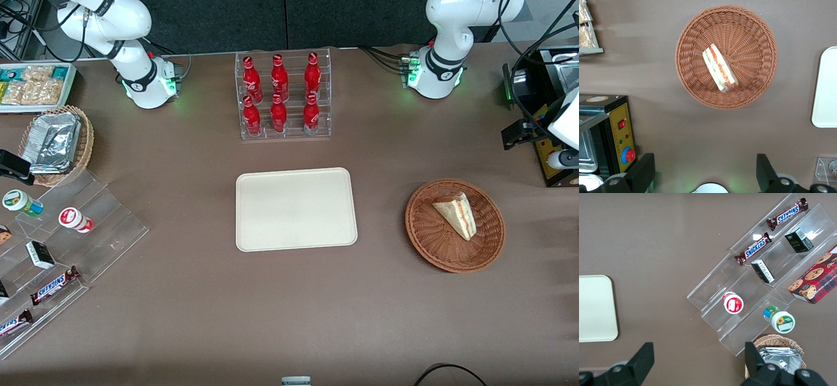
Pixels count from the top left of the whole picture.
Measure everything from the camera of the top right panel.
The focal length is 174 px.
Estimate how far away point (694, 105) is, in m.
0.606
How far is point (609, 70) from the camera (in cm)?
58.8
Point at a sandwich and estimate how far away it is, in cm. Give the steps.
Pixel: (719, 68)
Opposite edges: (710, 72), (728, 63)
Apparent span = sqrt((728 - 710)^2 + (72 - 63)^2) = 20 px
True span ≈ 5.4 cm
Distance from the camera = focal length * true span / apparent span = 174 * 5.4 / 20 = 47.0 cm
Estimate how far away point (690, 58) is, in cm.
54.1
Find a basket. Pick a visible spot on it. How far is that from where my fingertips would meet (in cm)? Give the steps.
Where the fingertips would meet: at (707, 156), depth ≈ 16.3 cm
Basket: at (754, 44), depth ≈ 51.5 cm
Forward = object depth - fingertip depth = 51.5 - 16.3 = 35.2 cm
Right of the fingertips ≈ 11.6 cm
Down from the fingertips ≈ -22.0 cm
Distance = sqrt(forward^2 + right^2 + down^2) = sqrt(35.2^2 + 11.6^2 + (-22.0)^2) = 43.1 cm
